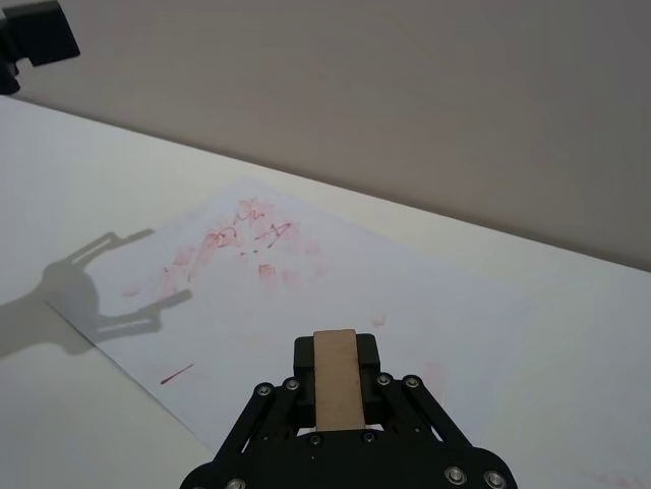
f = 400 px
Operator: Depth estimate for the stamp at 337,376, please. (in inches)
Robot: Approximately 5.9 in.
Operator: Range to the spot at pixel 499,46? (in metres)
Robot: 0.275 m.
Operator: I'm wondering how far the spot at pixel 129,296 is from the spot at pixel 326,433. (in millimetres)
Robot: approx 243 mm
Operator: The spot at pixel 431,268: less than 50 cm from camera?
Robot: yes
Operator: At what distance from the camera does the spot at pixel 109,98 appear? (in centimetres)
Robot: Its depth is about 48.2 cm.
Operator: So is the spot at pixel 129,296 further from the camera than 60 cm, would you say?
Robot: no
